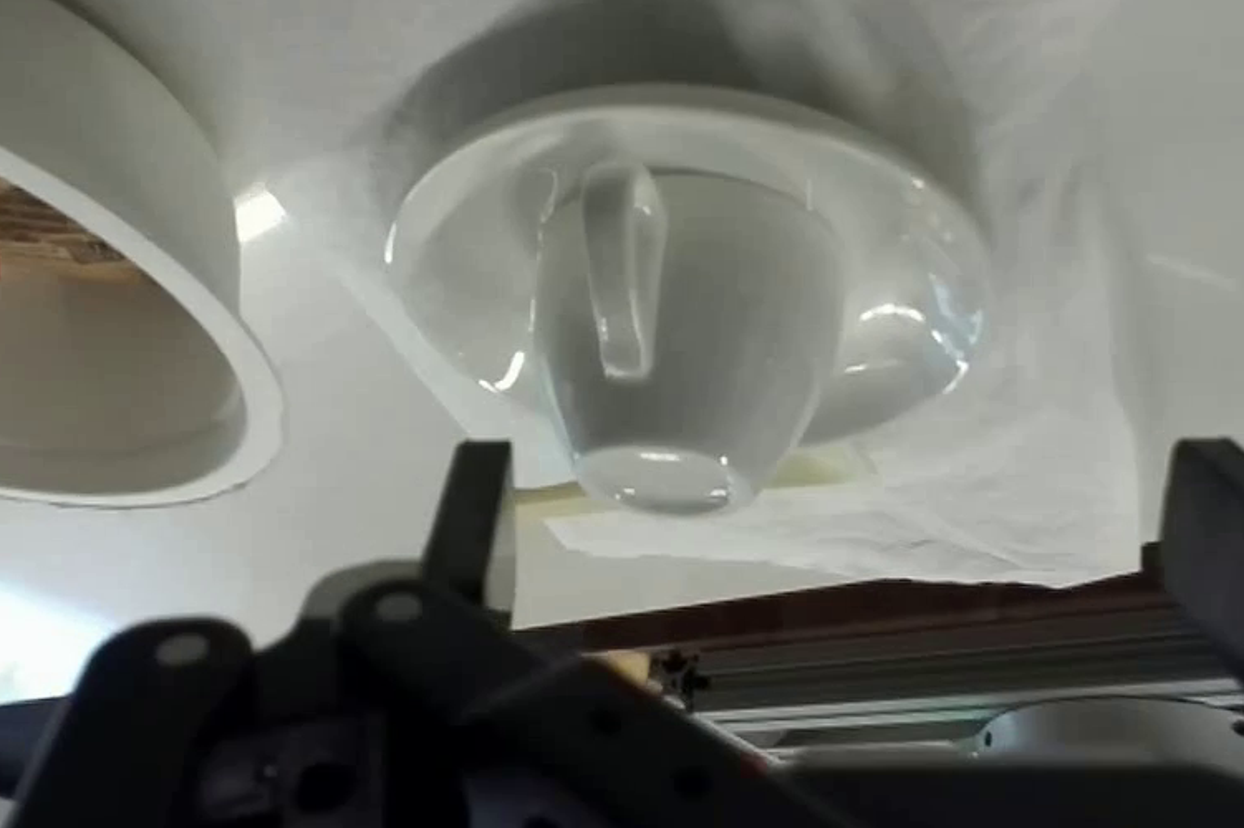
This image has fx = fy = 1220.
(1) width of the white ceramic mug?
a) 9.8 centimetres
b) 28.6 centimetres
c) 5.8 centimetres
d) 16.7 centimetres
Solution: c
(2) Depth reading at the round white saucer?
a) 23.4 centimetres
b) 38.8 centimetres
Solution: a
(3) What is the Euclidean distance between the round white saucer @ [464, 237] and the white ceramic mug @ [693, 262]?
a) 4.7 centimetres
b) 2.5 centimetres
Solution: a
